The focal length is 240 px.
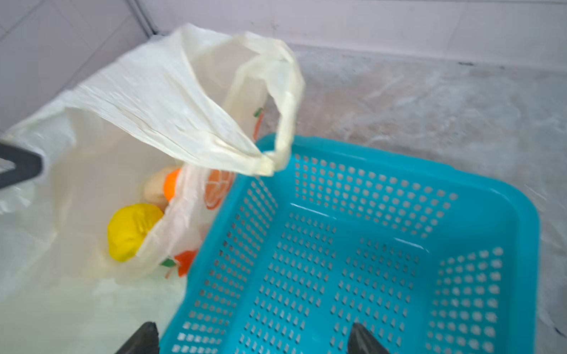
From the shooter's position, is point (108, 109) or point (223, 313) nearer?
point (108, 109)

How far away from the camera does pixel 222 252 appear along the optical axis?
254 millimetres

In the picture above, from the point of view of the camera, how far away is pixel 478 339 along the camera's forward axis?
20.2 cm

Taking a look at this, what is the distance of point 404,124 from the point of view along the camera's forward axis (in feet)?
1.31

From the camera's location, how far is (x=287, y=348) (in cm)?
27.4

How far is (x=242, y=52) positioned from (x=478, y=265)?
0.916 feet

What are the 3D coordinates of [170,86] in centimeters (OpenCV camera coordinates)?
(-8.5, -6.3, 17.6)

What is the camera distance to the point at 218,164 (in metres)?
0.17

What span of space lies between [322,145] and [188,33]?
167 mm

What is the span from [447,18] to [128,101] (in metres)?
0.47

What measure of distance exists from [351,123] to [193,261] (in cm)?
31.7

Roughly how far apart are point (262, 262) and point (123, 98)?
243mm

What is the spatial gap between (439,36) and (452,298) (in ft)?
1.26

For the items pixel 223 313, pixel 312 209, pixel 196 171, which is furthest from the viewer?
pixel 312 209

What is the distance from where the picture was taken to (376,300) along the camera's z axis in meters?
0.29

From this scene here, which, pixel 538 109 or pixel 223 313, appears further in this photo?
pixel 538 109

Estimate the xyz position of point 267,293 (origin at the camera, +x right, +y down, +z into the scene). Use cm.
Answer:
(-2.1, 14.5, 30.8)

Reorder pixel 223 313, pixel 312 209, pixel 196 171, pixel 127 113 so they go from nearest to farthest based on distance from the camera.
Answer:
pixel 127 113 < pixel 196 171 < pixel 223 313 < pixel 312 209

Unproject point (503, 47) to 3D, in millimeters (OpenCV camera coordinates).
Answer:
(329, -181, 423)

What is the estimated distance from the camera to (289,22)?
1.719 ft

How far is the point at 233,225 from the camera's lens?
26.7cm

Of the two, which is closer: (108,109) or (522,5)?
(108,109)

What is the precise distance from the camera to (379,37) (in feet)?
1.54
